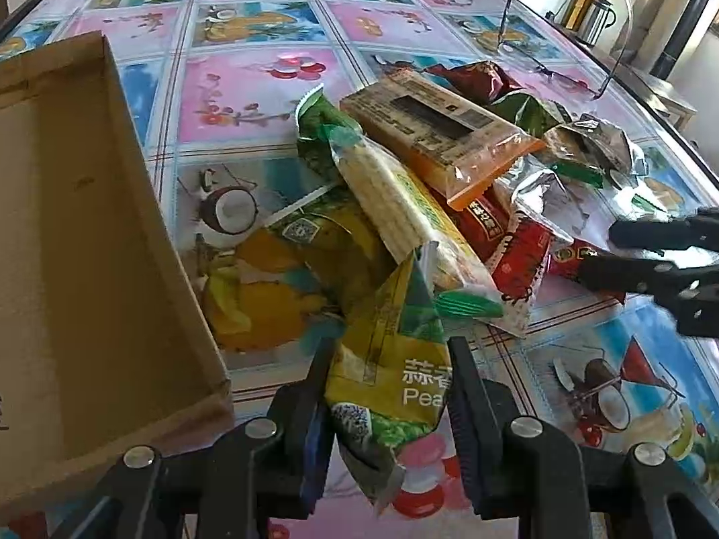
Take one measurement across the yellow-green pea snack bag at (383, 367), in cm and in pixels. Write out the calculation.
Actual size ~ 2.9 cm
Opposite edges: (336, 353), (448, 388)
Size in the image = sqrt((448 - 336)**2 + (388 - 353)**2) = 117 px
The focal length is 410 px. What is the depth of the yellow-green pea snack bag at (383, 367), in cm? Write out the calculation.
Distance = focal length * actual size / size in the image = 410 * 2.9 / 117 = 10.2 cm
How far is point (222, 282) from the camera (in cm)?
17.2
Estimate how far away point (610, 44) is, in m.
2.170
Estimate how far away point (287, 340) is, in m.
0.162
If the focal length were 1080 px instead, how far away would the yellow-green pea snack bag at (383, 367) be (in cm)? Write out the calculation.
Distance = focal length * actual size / size in the image = 1080 * 2.9 / 117 = 26.8 cm
